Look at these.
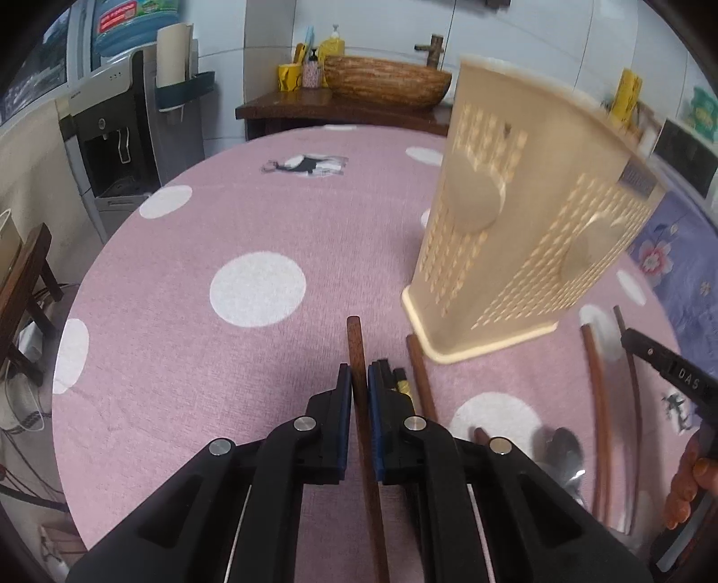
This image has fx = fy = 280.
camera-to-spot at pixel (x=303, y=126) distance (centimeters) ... 65.2
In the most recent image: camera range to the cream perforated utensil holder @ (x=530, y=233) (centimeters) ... 8.3
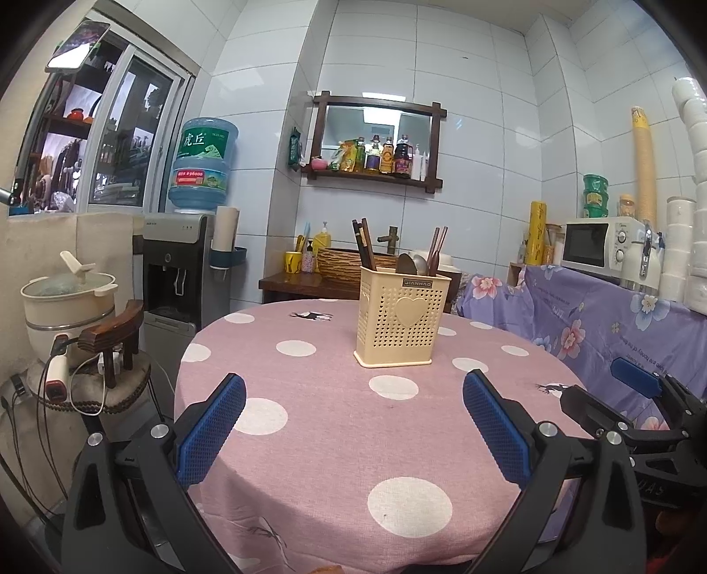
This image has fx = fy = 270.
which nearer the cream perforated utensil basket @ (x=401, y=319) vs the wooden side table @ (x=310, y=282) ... cream perforated utensil basket
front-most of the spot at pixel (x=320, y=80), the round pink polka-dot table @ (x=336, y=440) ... round pink polka-dot table @ (x=336, y=440)
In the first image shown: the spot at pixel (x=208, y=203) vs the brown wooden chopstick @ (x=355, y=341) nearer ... brown wooden chopstick @ (x=355, y=341)
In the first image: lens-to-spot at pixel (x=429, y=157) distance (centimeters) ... 38.1
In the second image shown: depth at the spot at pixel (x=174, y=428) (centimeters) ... 6.7
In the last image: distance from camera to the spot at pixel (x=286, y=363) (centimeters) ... 40.7
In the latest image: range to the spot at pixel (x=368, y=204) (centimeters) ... 144.2
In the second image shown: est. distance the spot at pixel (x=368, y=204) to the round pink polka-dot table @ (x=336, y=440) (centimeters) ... 136.5
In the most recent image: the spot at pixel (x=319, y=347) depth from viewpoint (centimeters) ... 48.4
